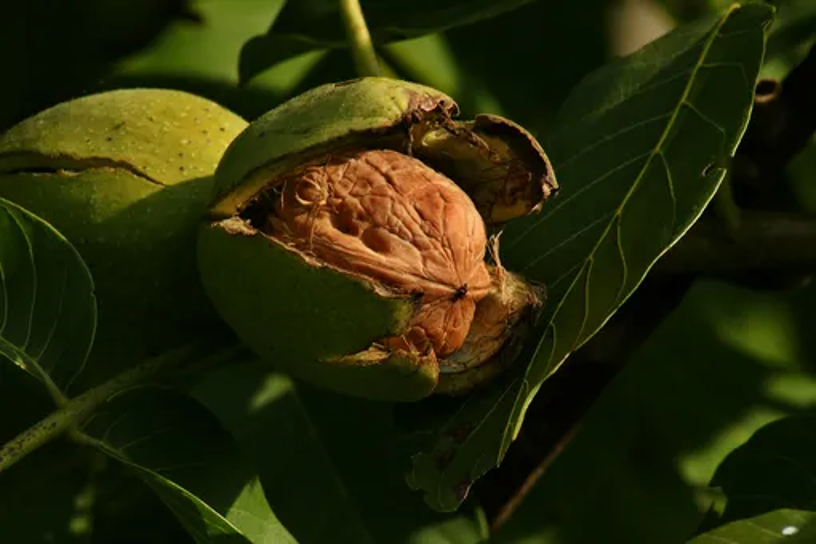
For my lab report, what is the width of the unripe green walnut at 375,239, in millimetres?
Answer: 51mm
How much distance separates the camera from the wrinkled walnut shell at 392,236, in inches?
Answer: 13.3in
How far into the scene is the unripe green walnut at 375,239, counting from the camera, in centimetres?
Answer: 33.7cm
